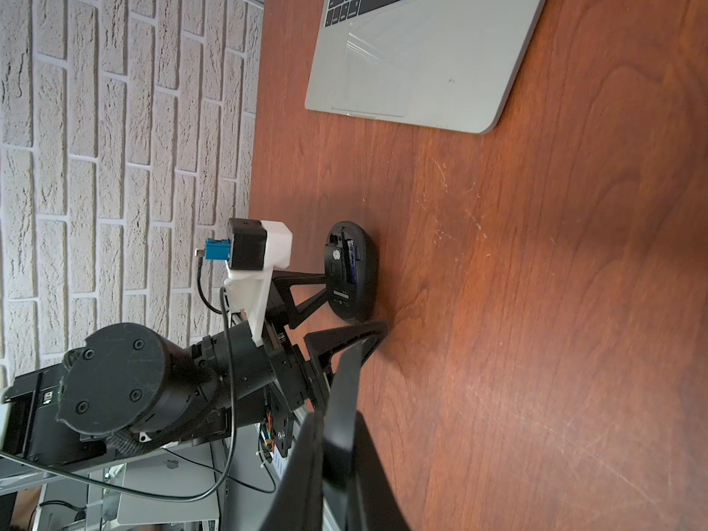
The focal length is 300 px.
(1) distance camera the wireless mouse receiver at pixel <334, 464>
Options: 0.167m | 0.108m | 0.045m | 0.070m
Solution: 0.070m
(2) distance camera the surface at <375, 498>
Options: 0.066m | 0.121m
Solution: 0.066m
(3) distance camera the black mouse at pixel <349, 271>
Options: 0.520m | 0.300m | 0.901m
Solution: 0.300m
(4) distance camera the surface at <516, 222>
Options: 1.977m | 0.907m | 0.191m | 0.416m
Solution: 0.191m
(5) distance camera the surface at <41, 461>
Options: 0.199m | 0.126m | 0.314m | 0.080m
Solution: 0.199m
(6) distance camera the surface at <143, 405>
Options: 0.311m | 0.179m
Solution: 0.179m
